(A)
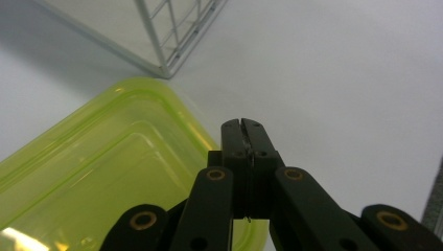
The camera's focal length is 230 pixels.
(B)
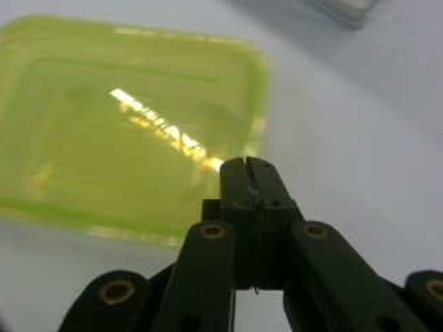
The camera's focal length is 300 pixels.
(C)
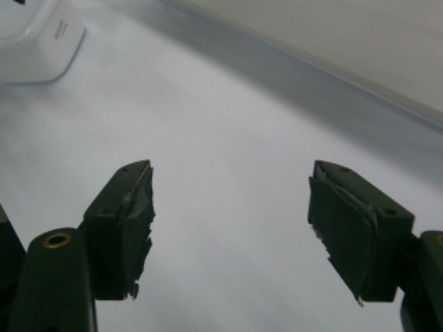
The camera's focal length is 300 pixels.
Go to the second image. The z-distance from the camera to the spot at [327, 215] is 17.8 centimeters.
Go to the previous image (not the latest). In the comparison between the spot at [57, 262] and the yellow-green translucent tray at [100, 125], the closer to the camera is the spot at [57, 262].
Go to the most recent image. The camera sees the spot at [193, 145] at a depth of 26.6 centimeters.
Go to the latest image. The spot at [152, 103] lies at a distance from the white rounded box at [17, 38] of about 15.8 centimeters.
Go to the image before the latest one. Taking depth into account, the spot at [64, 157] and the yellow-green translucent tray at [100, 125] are 3.1 centimeters apart.
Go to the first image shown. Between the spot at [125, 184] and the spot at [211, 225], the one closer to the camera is the spot at [211, 225].
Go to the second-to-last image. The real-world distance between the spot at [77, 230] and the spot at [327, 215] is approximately 14.8 centimeters.
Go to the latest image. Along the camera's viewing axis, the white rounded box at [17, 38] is 29.8 centimeters out.
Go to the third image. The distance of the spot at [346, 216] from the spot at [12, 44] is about 35.8 centimeters.
